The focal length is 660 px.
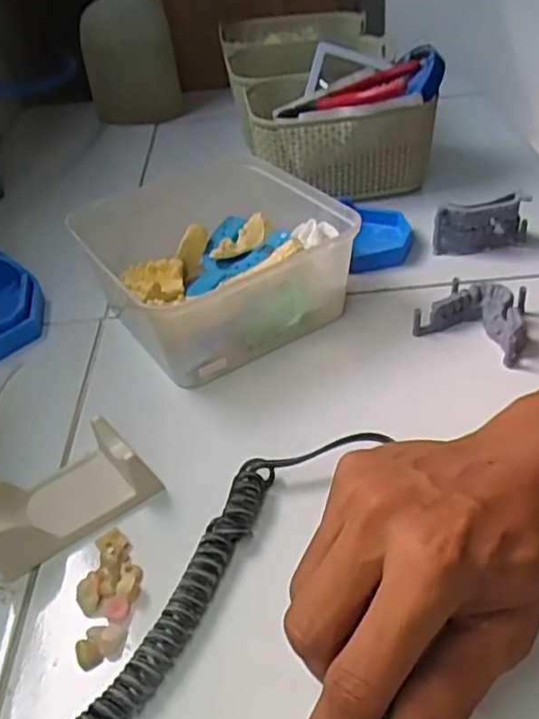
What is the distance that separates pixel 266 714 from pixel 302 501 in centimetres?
10.9

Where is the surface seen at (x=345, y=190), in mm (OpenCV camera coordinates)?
(68, -150, 587)

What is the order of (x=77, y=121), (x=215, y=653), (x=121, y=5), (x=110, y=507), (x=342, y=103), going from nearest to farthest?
(x=215, y=653) → (x=110, y=507) → (x=342, y=103) → (x=121, y=5) → (x=77, y=121)

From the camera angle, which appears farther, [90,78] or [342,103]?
[90,78]

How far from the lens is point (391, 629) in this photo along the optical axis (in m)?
0.221

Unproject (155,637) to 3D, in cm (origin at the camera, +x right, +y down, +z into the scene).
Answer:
(-4.9, 12.0, 28.7)

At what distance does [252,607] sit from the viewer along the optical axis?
0.307 m

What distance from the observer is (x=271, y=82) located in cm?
62.2

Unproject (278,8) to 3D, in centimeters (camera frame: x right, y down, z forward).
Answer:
(1.3, -44.6, 84.8)

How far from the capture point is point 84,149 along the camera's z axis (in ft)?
2.623

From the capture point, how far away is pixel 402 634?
220 millimetres

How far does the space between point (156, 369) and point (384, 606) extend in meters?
0.258

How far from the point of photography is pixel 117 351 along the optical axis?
18.46 inches

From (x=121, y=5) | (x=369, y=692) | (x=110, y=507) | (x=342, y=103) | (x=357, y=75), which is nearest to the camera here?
(x=369, y=692)

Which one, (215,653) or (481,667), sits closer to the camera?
(481,667)

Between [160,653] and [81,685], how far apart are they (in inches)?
1.50

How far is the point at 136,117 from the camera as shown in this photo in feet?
2.560

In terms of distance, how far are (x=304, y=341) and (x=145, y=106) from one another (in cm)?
45.1

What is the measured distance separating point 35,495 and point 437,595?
23.4 cm

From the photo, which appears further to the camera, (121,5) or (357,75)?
(121,5)

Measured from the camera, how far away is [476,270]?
501 millimetres

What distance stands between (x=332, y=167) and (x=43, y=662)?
433 mm

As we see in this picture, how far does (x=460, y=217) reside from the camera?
1.627 ft
